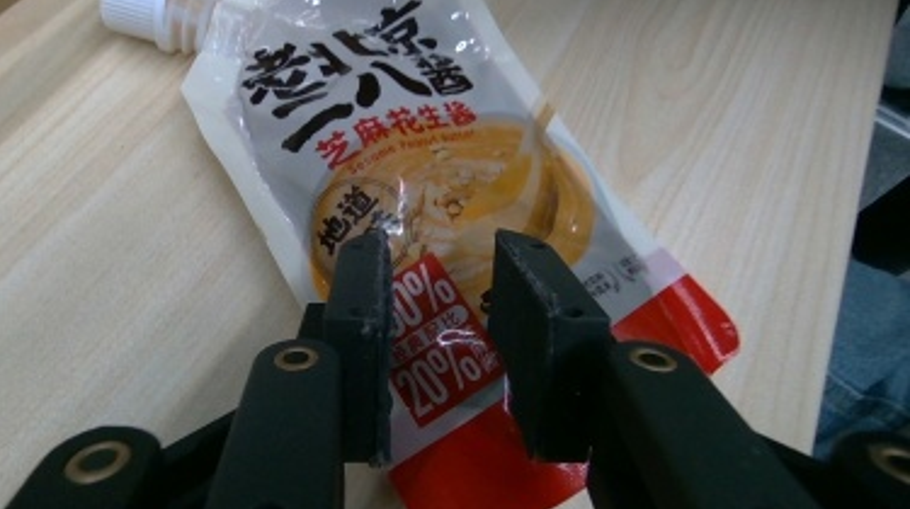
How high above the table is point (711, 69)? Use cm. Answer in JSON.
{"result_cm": 0.0}

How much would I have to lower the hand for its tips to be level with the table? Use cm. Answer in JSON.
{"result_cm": 2.2}

